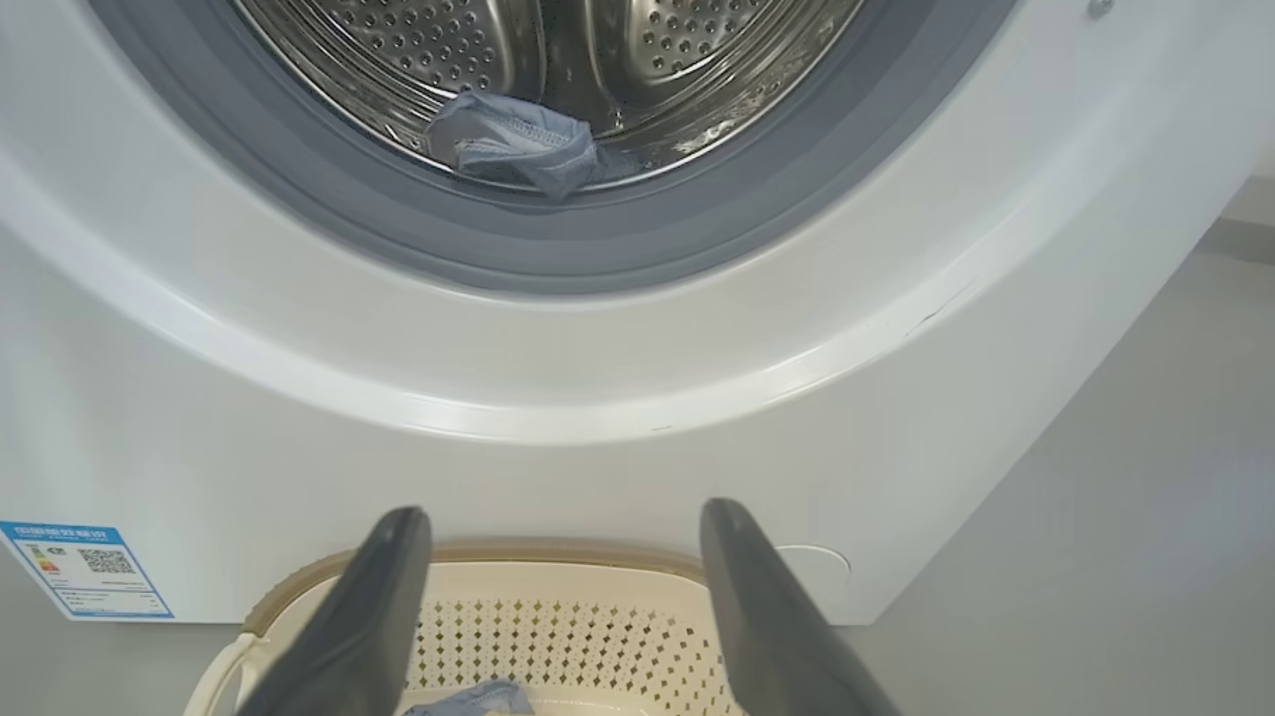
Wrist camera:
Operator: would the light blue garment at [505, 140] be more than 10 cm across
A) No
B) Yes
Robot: A
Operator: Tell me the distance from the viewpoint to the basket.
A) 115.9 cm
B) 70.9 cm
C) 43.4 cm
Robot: C
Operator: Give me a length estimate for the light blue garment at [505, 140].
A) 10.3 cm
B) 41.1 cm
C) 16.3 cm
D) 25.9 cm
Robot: A
